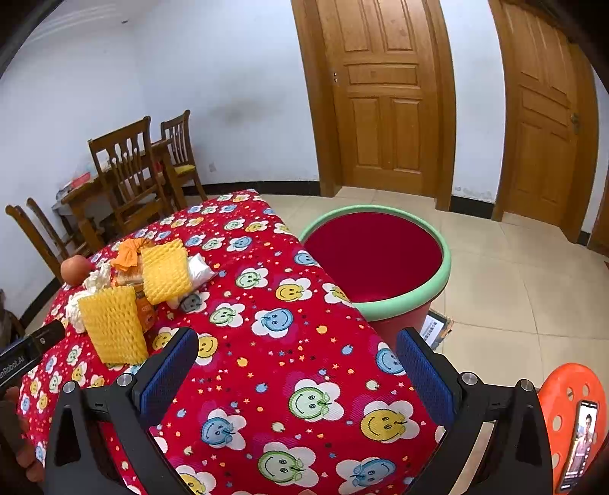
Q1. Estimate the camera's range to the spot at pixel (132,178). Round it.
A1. Roughly 1.02 m.

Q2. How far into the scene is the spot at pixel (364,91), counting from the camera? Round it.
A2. Approximately 1.33 m.

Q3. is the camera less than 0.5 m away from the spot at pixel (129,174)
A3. nope

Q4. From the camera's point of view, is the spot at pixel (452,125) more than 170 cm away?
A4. nope

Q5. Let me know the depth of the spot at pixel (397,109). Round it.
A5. I'd estimate 1.31 m.

